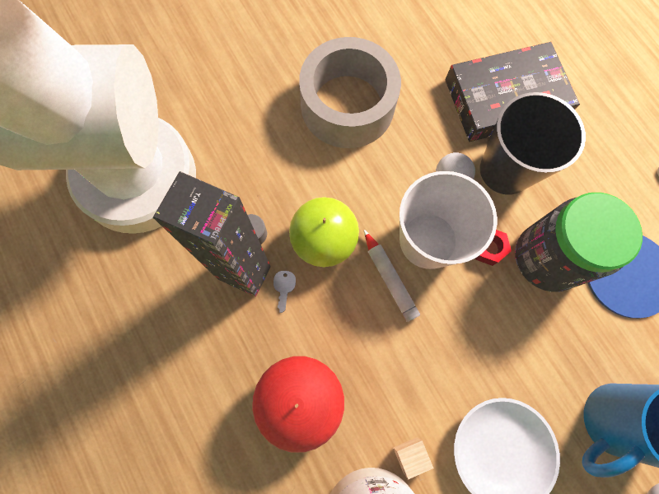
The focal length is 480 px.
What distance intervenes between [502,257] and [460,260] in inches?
3.49

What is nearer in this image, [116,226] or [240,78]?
[116,226]

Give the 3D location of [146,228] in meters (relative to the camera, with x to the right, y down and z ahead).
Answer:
(-0.185, -0.019, 0.485)

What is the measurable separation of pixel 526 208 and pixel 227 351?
13.51 inches

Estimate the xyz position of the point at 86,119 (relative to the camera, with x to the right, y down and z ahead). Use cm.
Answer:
(-17.0, -8.9, 33.5)

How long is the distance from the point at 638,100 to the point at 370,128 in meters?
0.319

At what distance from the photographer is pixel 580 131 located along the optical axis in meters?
0.442

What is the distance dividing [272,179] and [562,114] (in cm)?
29.3

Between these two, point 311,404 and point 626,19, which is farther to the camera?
point 626,19

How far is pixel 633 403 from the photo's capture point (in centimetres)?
39.5

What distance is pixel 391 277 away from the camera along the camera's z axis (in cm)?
47.5

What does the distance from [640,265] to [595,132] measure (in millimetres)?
154

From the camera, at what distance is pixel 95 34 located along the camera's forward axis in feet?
1.829

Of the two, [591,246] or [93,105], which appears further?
[591,246]

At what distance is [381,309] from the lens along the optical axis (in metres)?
0.482

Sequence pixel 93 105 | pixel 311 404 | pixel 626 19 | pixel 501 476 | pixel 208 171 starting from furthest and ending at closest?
pixel 626 19
pixel 208 171
pixel 501 476
pixel 311 404
pixel 93 105

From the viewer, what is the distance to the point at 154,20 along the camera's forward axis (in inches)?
22.20

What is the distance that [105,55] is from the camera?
1.116ft

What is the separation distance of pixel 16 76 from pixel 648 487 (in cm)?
58.8

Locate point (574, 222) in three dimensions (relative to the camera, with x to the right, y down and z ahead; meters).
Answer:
(0.205, -0.020, 0.403)

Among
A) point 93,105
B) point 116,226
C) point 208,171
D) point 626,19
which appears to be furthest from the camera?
point 626,19

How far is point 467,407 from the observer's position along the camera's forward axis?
459 mm

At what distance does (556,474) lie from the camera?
427mm
